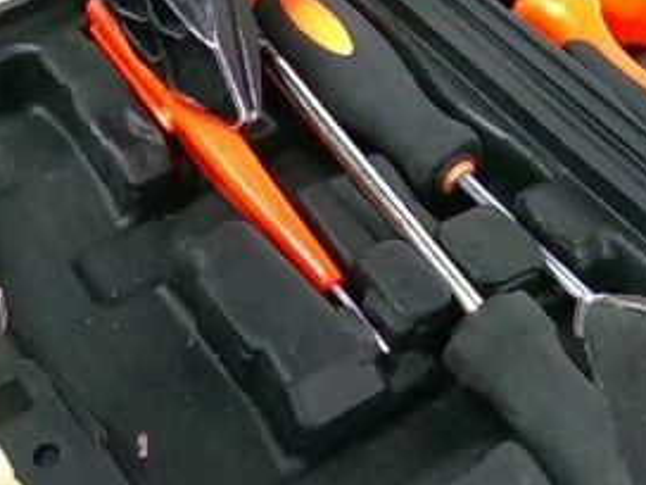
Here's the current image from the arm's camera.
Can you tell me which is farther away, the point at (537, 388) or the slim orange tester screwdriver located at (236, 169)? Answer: the slim orange tester screwdriver located at (236, 169)
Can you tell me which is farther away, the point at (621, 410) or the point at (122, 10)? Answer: the point at (122, 10)
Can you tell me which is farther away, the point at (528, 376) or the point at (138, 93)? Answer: the point at (138, 93)
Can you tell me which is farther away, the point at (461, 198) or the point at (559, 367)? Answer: the point at (461, 198)
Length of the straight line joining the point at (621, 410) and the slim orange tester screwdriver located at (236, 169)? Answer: 12.7 centimetres
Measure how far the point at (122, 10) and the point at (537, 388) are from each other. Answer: 12.3 centimetres
